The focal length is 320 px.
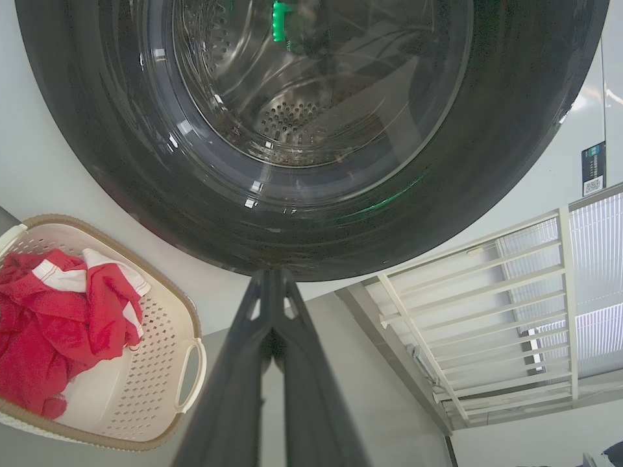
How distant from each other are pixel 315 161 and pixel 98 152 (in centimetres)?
24.3

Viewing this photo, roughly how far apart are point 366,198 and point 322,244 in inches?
2.97

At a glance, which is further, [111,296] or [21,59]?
[111,296]

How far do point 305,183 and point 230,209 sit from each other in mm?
97

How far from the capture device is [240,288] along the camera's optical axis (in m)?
0.49

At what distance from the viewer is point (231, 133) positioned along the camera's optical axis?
0.38 metres

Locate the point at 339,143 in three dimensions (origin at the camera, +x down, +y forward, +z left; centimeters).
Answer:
(-10.7, 37.9, -3.3)

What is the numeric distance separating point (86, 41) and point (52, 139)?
0.500ft

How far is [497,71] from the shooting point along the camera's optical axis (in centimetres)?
28.4

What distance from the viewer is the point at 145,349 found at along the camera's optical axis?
1.628ft

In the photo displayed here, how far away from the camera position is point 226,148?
0.38m

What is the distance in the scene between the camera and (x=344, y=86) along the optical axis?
357 mm

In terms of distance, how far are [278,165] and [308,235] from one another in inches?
3.75

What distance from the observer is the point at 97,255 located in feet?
1.24

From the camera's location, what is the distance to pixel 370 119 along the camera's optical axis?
36.2 cm

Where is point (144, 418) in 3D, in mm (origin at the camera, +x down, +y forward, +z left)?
(257, 415, 230)

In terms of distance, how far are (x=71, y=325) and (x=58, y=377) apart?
6.5cm

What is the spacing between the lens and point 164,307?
491 millimetres

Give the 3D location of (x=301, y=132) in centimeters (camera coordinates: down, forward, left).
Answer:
(-12.2, 38.5, 1.2)

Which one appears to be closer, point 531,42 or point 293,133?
point 531,42
